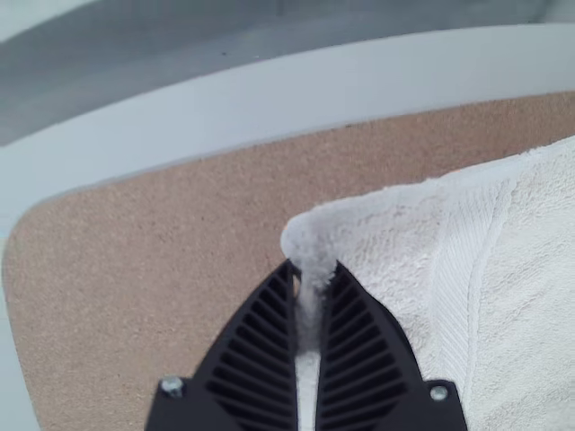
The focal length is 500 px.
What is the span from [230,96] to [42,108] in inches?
14.60

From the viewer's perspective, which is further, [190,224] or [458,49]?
[458,49]

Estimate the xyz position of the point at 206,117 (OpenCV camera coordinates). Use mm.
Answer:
(-56, -58, 257)

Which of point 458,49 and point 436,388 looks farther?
point 458,49

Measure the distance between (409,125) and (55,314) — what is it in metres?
0.223

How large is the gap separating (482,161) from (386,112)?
0.199 feet

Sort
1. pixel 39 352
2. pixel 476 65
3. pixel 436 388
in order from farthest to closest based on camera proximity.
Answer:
pixel 476 65, pixel 39 352, pixel 436 388

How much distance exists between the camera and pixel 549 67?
0.275 metres

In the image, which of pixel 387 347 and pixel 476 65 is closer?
pixel 387 347

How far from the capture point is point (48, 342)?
235 mm

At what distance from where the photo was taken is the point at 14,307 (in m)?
0.236

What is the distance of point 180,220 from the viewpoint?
248mm

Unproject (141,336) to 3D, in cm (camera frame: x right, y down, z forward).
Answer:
(-8.7, 5.8, 23.9)

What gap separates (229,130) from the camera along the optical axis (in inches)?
10.11

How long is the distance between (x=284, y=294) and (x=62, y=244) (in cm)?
19.0

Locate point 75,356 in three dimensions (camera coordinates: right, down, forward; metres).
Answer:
(-0.129, 0.073, 0.235)

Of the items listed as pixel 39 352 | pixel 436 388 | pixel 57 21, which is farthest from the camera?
pixel 57 21

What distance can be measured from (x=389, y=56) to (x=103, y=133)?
0.552 feet

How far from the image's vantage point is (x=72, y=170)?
0.249m

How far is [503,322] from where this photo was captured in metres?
0.180

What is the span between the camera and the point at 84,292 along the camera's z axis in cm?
24.0

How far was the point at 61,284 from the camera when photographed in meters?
0.240

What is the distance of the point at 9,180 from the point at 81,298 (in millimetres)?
89
